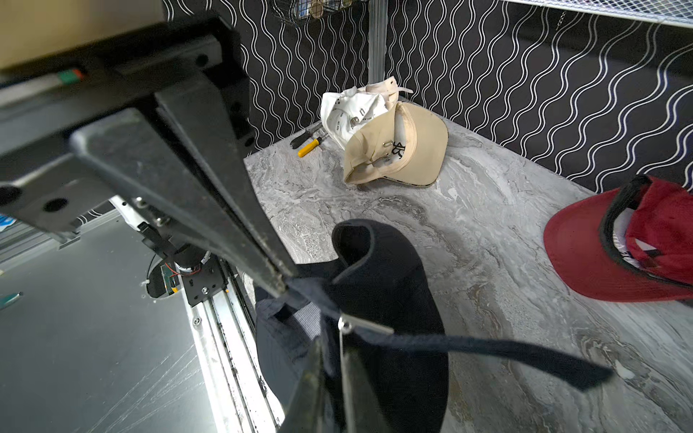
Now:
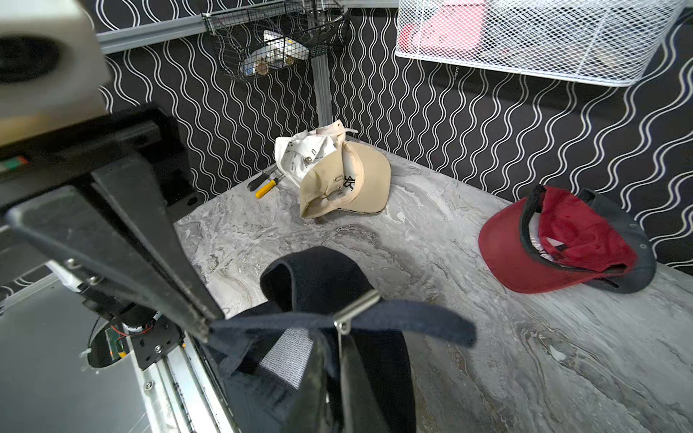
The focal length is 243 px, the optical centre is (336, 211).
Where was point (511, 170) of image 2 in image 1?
[601, 152]
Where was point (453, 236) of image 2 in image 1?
[513, 222]
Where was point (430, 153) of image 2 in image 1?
[496, 123]
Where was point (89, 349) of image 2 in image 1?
[147, 280]
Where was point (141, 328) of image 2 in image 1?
[190, 269]
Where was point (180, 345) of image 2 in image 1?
[223, 290]
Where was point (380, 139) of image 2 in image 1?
[437, 102]
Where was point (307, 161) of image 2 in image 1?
[353, 122]
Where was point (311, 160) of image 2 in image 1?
[358, 121]
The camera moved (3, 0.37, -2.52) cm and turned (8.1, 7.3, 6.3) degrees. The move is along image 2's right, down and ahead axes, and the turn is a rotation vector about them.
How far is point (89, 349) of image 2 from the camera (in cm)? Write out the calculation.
Match in image 1: (147, 280)
Lens distortion: small, but non-square pixels can throw off triangulation
Depth ≈ 44.1 cm
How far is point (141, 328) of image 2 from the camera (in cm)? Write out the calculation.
Match in image 1: (190, 269)
Lens distortion: small, but non-square pixels can throw off triangulation
Depth ≈ 45.0 cm
